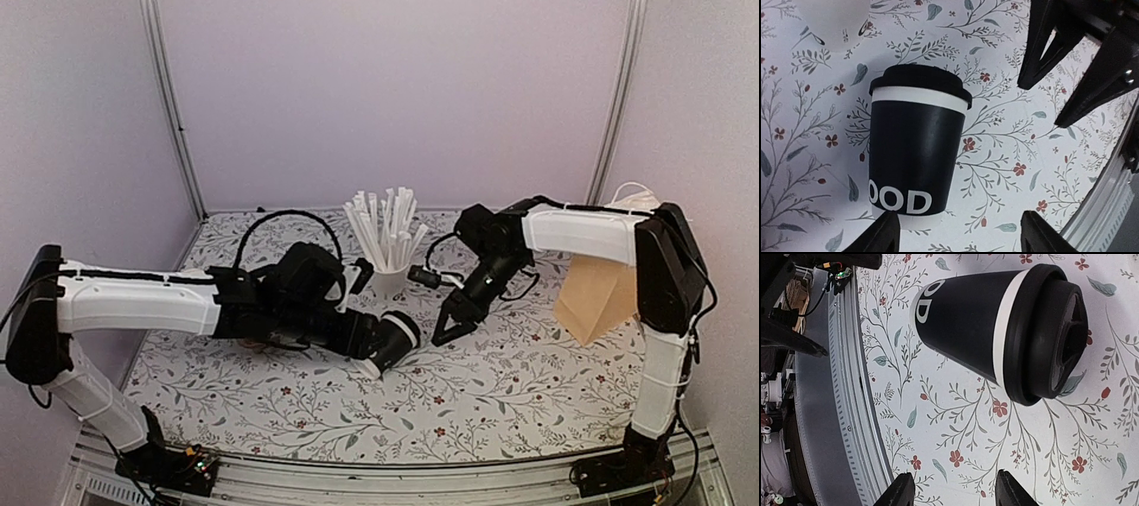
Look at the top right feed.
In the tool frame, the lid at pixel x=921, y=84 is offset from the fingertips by 1.0 in left, 1.7 in up and 2.9 in forward.
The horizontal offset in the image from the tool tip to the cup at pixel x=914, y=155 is 1.2 in left.
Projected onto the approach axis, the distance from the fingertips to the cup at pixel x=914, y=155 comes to 2.0 in.
